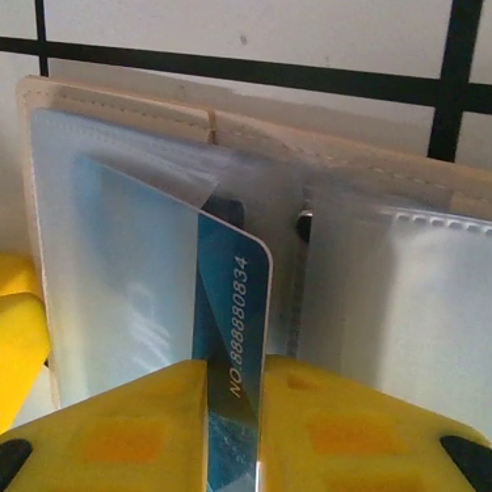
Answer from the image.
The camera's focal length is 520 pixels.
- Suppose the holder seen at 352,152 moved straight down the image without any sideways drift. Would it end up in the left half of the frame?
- no
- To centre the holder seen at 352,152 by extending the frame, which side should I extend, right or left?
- right
